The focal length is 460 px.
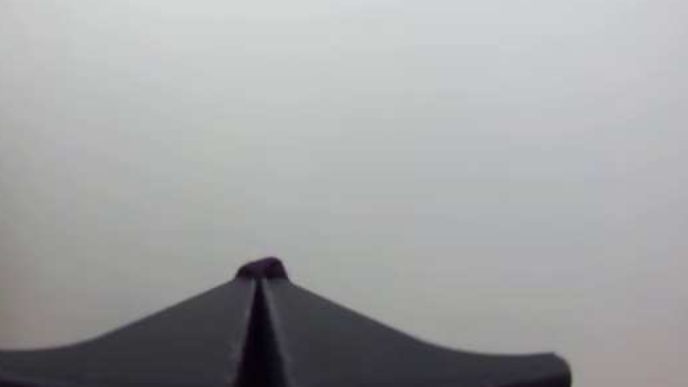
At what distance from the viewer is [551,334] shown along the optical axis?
2.160 ft

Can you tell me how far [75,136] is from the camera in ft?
1.877

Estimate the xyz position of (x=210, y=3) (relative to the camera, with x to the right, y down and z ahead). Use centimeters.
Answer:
(-17.8, -26.5, 57.3)

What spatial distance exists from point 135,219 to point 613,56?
786mm

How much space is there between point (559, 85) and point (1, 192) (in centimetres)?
87.9

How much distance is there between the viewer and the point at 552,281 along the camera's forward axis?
2.130 ft

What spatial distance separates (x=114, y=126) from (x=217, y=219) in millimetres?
200

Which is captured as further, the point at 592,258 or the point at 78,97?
the point at 592,258

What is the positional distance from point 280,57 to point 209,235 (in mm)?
262

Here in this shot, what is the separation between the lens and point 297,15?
586mm

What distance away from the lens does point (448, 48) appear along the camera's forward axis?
0.607 meters

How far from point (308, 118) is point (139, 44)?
0.863ft

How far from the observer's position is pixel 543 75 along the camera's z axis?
622 millimetres

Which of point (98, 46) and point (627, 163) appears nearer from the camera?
point (98, 46)

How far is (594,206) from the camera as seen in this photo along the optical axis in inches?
25.42

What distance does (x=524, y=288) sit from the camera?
646 mm

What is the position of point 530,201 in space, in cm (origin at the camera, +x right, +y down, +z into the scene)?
(27.7, 1.4, 63.4)

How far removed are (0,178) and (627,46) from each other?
1048 mm

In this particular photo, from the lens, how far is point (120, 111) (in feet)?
1.889

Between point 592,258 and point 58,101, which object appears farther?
point 592,258

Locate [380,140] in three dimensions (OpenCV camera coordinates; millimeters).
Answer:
(50, -70, 609)
